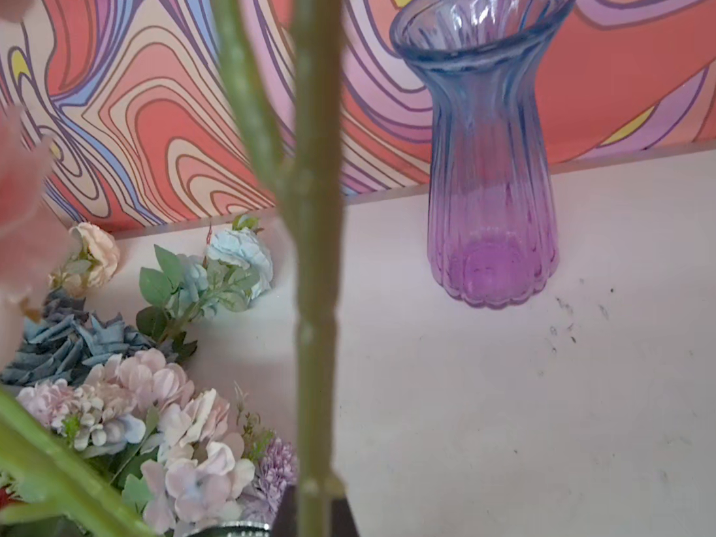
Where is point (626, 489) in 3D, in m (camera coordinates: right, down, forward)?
(0.162, 0.127, 0.291)

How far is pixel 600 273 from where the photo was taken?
0.39 metres

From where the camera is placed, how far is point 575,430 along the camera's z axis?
31.8 cm

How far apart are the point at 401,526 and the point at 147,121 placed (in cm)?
48.8

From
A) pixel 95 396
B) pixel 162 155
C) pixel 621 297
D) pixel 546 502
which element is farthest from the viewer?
pixel 162 155

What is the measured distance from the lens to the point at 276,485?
290 mm

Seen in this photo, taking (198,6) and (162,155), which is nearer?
(198,6)

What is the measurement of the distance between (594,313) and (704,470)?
114 mm

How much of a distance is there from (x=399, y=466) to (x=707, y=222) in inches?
12.57

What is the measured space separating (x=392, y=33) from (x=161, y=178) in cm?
42.3

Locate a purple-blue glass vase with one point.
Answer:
[485,137]

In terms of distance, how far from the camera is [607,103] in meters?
0.46

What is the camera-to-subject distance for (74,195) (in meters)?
0.61

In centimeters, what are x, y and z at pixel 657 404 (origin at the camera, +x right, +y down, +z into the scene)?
(19.7, 8.5, 31.8)

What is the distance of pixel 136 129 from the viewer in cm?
52.4

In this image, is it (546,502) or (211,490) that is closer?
(211,490)

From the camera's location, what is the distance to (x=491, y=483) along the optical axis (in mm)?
309

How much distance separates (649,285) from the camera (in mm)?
373
